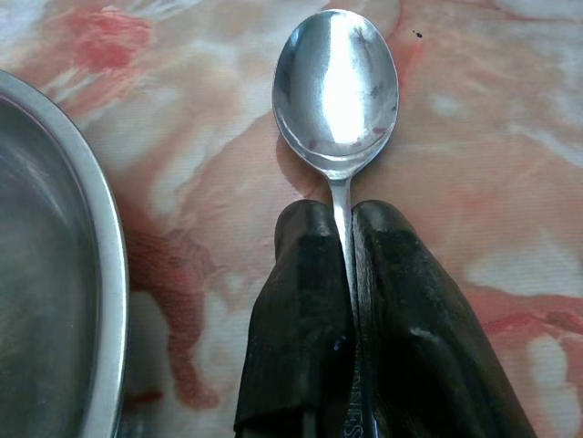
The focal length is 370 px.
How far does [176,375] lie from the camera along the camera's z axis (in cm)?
9.1

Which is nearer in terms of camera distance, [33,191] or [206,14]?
[33,191]

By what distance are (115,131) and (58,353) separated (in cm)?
7.6

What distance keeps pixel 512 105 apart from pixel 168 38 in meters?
0.139

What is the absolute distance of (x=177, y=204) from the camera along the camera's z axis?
0.380 feet

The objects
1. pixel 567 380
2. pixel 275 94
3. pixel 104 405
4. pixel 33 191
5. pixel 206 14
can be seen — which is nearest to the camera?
pixel 104 405

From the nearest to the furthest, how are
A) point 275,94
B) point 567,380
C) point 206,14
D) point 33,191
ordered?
1. point 567,380
2. point 33,191
3. point 275,94
4. point 206,14

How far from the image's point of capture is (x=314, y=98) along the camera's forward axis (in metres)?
0.130

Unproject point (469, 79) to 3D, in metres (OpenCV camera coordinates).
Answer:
(0.066, -0.052, 0.136)

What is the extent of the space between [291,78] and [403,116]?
0.042m

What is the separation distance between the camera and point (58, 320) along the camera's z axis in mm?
98

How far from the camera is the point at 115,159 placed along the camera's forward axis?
0.125 metres

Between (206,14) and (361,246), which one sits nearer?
(361,246)

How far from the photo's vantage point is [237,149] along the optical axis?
124mm

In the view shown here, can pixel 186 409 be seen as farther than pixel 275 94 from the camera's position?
No

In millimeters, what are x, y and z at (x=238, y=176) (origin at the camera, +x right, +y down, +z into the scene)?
(-18, -14, 120)

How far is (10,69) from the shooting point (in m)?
0.150

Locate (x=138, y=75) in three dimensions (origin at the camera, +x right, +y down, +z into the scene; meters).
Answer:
(-0.062, -0.058, 0.146)

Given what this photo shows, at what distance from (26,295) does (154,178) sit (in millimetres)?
48

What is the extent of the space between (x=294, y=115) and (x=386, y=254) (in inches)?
2.96

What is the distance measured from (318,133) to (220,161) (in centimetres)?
3.5

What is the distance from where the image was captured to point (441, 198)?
0.365 ft

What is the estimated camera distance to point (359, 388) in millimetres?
84
